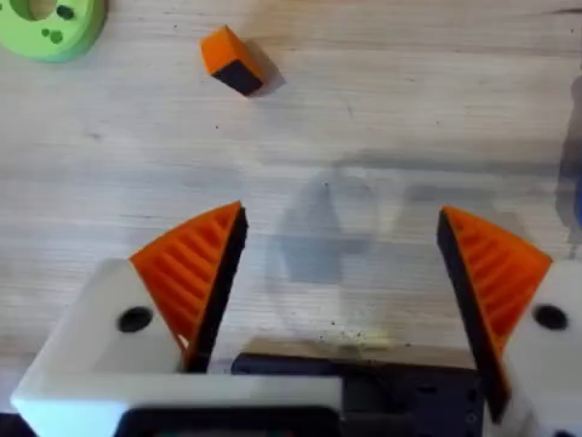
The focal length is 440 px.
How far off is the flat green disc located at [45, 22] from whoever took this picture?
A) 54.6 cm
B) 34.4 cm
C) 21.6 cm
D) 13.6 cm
B
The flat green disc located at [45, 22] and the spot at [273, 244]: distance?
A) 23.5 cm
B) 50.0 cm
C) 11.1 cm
A
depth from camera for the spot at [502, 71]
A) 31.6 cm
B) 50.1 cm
A
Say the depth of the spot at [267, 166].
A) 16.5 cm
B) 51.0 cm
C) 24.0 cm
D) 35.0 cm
D
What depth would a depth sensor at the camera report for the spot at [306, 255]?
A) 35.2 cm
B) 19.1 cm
A
